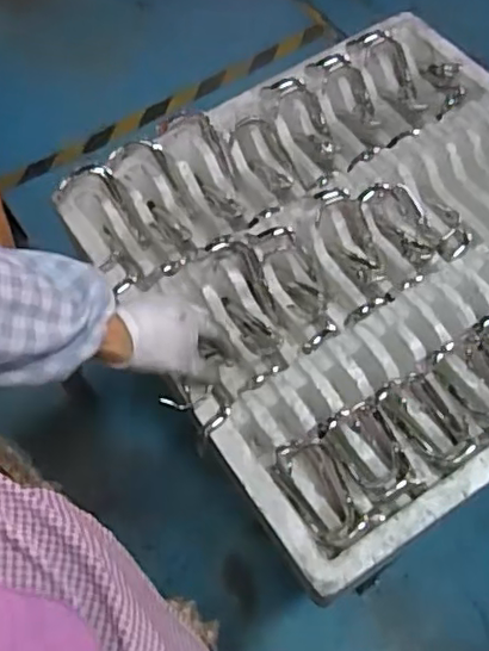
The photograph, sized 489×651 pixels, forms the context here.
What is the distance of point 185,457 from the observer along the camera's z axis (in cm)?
124.2

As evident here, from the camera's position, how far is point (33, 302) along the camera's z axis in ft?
1.713

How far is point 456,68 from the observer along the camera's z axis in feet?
3.008

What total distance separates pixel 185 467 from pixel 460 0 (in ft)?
5.383

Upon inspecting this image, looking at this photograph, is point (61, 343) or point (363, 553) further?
point (363, 553)

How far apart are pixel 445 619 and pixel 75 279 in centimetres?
87.2

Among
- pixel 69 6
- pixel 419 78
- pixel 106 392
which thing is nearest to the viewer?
pixel 419 78

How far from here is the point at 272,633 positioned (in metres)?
1.124

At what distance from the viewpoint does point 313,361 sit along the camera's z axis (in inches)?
28.73

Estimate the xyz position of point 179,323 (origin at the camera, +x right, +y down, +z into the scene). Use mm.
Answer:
(-57, -2, 625)

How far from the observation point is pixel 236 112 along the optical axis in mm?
915

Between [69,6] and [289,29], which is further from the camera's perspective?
[69,6]

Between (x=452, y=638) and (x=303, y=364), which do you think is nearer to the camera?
(x=303, y=364)

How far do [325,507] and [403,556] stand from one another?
0.568m

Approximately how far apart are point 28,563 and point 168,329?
0.249m

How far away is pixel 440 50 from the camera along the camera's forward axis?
930mm

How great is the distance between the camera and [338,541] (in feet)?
2.147

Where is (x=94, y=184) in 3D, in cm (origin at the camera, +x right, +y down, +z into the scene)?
(-17.9, -16.9, 85.0)

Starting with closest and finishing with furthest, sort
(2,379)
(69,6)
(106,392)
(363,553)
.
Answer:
(2,379)
(363,553)
(106,392)
(69,6)

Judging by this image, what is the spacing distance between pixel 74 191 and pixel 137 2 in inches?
56.32

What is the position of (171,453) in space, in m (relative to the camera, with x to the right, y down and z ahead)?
(-0.129, 0.226, 1.252)

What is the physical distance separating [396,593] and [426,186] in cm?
66.0

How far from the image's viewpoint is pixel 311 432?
0.688 meters
